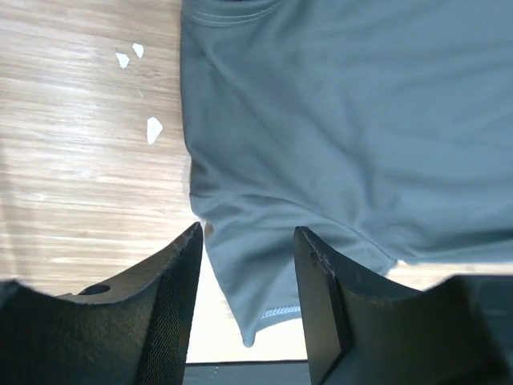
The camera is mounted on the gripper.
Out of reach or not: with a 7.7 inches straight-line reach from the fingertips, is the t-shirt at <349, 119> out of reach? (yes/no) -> no
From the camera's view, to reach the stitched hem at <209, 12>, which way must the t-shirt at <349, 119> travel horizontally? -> left
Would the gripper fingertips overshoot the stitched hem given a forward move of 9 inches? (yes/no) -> yes
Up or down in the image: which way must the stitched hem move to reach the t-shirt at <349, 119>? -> down
